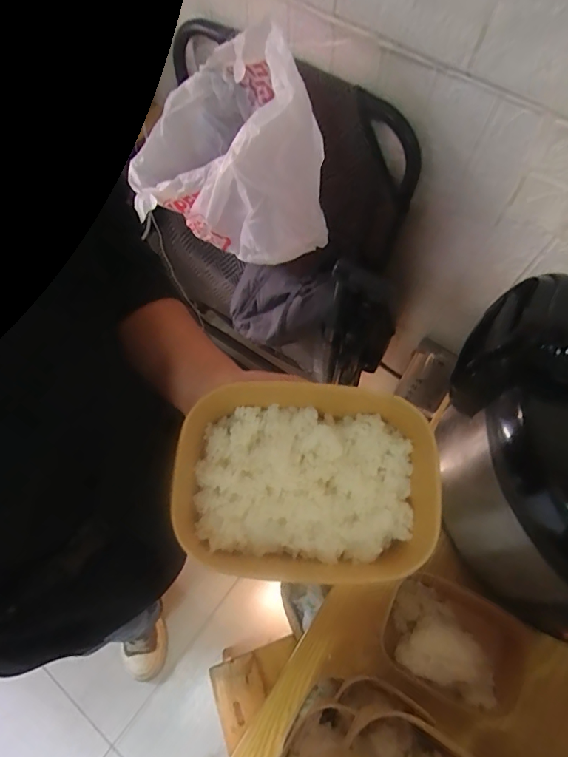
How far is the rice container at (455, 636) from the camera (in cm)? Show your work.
Opposite edges: (387, 614), (523, 676)
True size ≈ 18.6 cm
Size in the image = √((523 - 387)² + (676 - 614)²) = 149 px
Focal length ≈ 440 px
Depth = focal length × true size / size in the image = 440 × 18.6 / 149 = 54.9 cm
